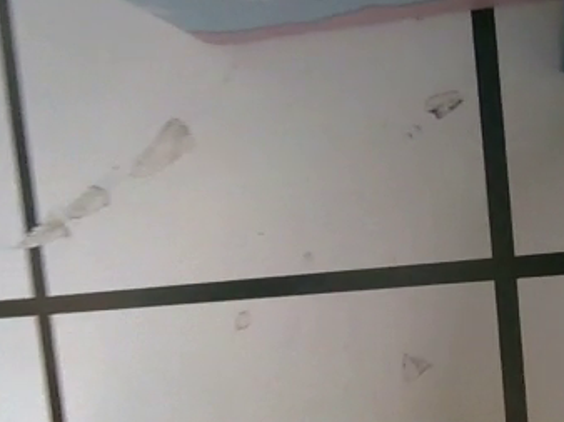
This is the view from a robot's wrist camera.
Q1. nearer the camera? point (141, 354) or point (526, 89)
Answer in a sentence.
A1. It's point (526, 89).

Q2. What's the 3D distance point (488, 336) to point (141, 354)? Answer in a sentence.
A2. My estimate is 7.2 cm.

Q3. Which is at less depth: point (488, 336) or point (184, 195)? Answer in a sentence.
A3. Point (488, 336) is nearer the lens.

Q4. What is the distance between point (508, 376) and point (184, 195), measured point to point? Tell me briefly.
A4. Best guess: 7.2 cm.

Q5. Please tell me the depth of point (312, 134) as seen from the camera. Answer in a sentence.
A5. I'd say 12.7 cm.

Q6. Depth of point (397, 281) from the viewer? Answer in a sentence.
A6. Its depth is about 12.0 cm.

